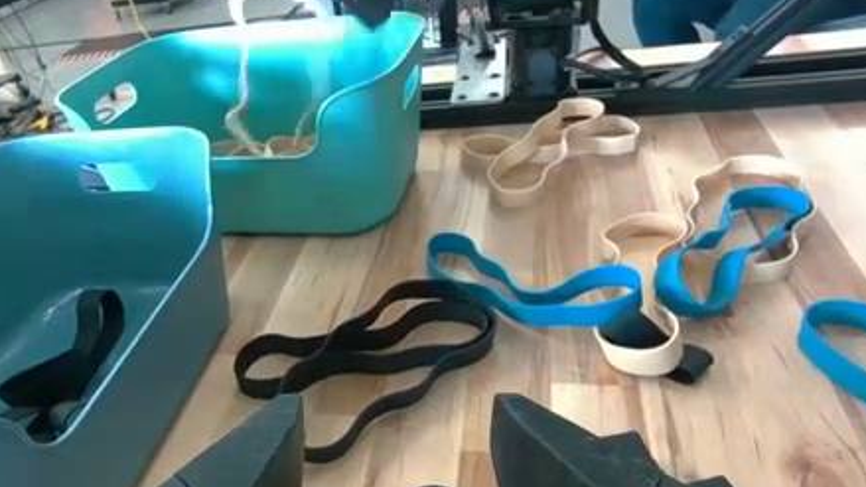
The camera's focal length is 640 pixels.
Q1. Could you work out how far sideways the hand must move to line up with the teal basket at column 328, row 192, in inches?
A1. 1.0 inches to the left

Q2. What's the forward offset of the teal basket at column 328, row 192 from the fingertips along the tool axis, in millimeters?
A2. roughly 366 millimeters

